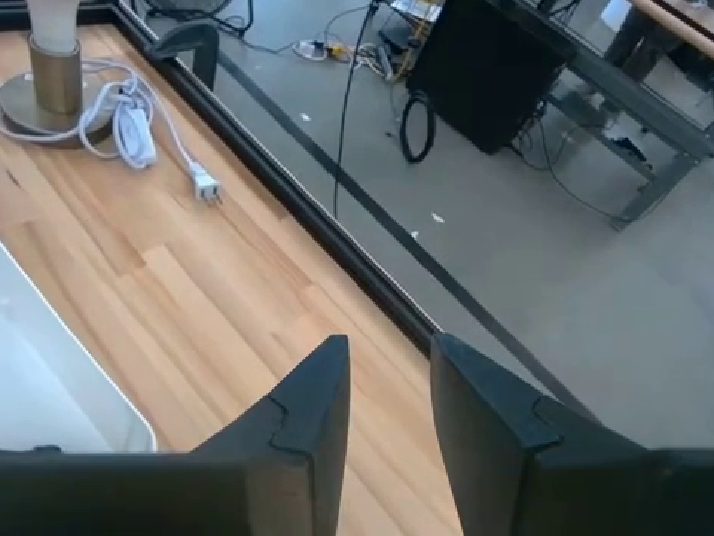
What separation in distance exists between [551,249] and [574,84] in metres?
1.15

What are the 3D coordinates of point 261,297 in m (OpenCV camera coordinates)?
(-0.085, 0.026, 0.429)

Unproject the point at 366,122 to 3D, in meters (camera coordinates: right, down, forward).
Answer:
(0.044, -0.673, 2.245)

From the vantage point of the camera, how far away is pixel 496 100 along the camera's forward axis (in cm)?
232.0

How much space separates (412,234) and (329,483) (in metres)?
1.83

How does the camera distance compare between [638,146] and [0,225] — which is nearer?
[0,225]

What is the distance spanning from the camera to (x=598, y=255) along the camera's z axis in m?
2.25

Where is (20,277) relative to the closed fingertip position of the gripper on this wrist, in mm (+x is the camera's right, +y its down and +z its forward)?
(-211, -13, 176)

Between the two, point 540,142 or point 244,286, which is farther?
point 540,142

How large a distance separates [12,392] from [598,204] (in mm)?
2710

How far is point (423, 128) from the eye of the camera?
2232 mm

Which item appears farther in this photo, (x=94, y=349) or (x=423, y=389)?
(x=423, y=389)

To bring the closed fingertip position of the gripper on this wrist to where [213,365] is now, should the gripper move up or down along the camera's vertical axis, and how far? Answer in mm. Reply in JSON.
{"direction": "down", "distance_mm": 57}

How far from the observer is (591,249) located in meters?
2.26

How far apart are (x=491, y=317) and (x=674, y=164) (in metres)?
1.33

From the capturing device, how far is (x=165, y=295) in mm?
395

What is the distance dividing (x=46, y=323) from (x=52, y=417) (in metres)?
0.07

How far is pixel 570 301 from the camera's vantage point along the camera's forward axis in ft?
6.47

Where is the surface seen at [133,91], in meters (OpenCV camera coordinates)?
(-0.226, -0.178, 0.482)

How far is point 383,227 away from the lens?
184.3 cm

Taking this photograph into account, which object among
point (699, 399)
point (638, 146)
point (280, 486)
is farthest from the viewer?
point (638, 146)

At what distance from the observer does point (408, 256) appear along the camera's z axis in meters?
1.79

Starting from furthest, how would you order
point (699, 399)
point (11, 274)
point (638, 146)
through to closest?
point (638, 146) > point (699, 399) > point (11, 274)

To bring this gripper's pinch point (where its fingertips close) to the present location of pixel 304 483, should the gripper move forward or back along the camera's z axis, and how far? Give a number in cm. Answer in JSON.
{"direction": "back", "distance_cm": 6.0}

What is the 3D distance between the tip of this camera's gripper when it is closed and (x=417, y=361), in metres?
0.35

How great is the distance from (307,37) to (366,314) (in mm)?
2455

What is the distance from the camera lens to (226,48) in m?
2.24
